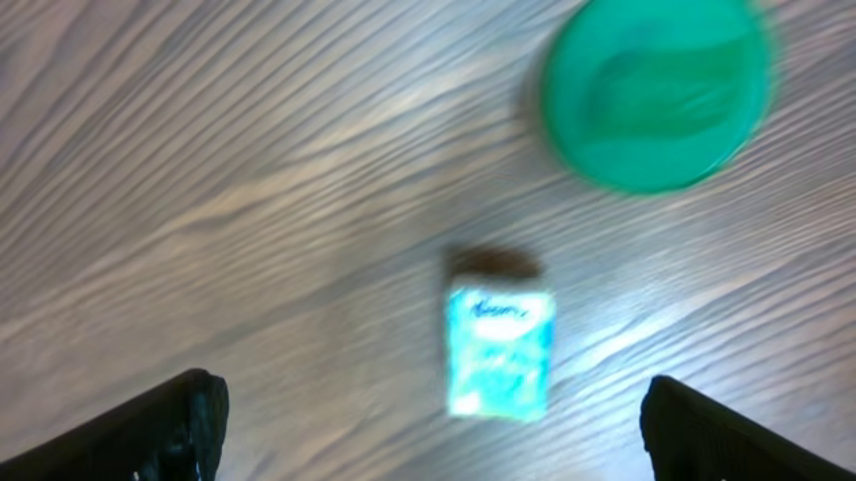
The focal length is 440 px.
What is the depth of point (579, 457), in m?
0.270
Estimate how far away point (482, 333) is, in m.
0.218
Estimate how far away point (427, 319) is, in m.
0.252
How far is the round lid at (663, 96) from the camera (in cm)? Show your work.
Physical size ≈ 6.5 cm
Opposite edges: (542, 96), (768, 96)
Size in the image = 768 - 542 = 226 px
Distance from the camera = focal length * physical size / size in the image = 440 * 6.5 / 226 = 12.7 cm
